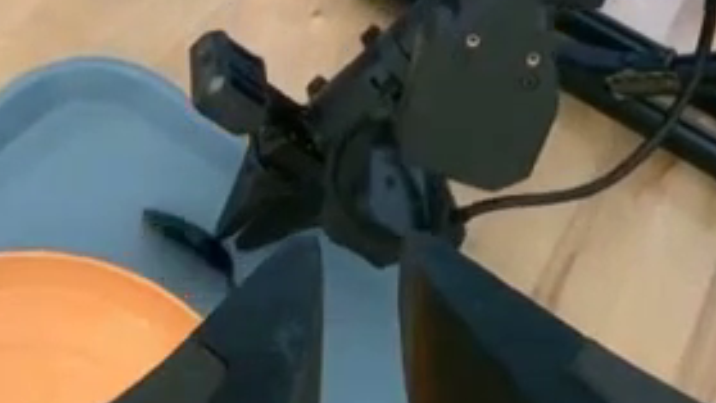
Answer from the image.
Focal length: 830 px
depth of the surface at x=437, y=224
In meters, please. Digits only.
0.407
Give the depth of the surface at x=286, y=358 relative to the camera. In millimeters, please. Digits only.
72
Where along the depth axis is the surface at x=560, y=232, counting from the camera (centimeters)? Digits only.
56.1
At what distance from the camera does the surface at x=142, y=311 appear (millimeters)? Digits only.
439
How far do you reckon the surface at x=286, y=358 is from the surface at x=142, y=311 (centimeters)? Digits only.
38.6
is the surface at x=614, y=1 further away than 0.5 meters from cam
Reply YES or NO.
YES
